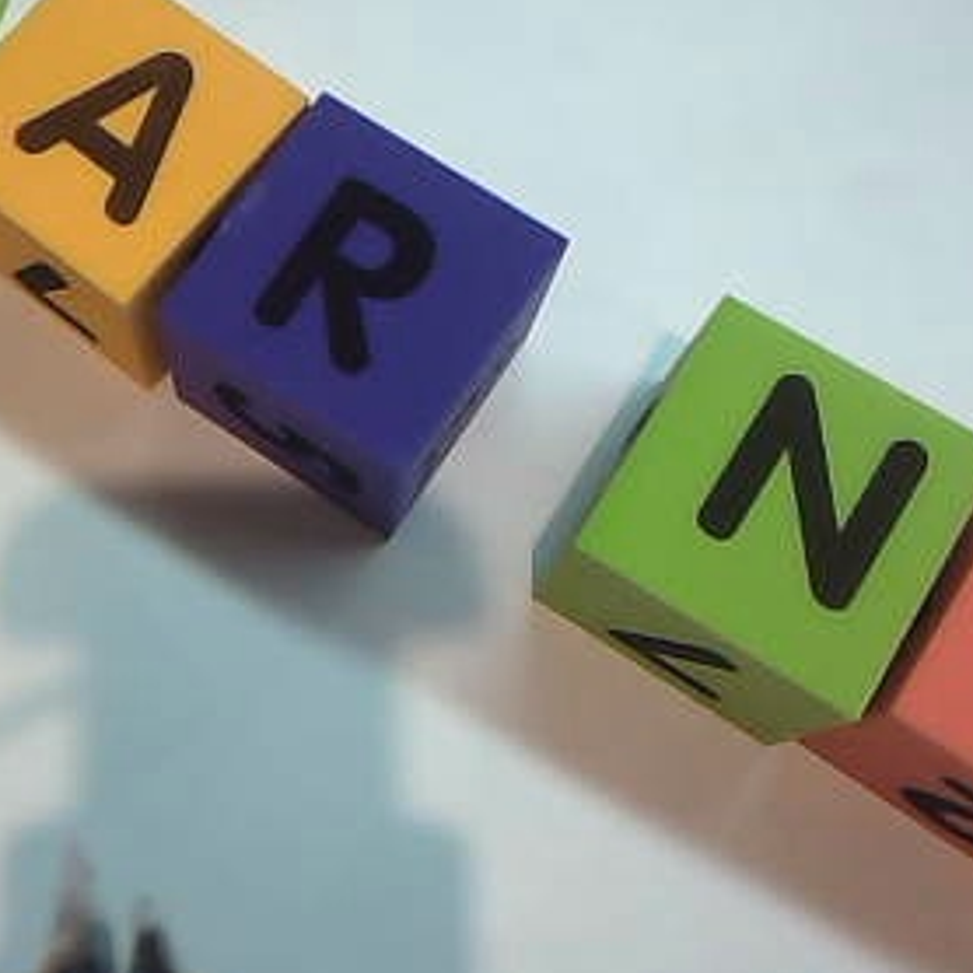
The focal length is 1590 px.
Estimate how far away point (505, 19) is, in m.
0.338
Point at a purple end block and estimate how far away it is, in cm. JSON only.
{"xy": [358, 299], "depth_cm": 26.5}
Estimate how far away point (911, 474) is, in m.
0.255
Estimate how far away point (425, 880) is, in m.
0.286
